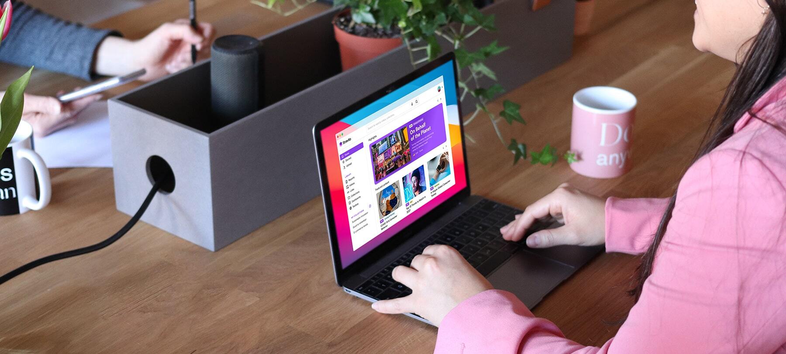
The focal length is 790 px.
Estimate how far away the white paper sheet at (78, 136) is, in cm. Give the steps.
Opposite edges: (34, 139), (111, 139)
Actual size ≈ 12.0 cm
Apparent size = 111 - 34 = 77 px
Distance = focal length · actual size / apparent size = 790 · 12.0 / 77 = 123.1 cm
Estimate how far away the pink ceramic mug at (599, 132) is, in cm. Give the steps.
Opposite edges: (603, 86), (603, 178)
Actual size ≈ 13.9 cm
Apparent size = 178 - 86 = 92 px
Distance = focal length · actual size / apparent size = 790 · 13.9 / 92 = 119.4 cm
